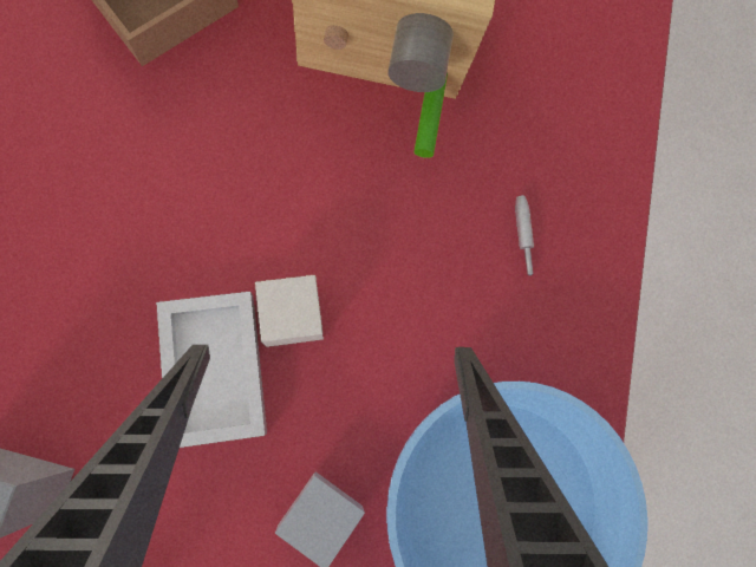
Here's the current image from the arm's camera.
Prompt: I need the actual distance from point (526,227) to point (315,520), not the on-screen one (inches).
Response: 8.4

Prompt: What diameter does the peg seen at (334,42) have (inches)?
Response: 0.5

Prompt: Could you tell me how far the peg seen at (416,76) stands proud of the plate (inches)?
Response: 1.1

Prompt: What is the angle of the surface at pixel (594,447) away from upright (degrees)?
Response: 18

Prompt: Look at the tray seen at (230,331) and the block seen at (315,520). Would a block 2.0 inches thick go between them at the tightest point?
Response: no

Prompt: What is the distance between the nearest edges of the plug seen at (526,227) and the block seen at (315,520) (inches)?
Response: 6.7

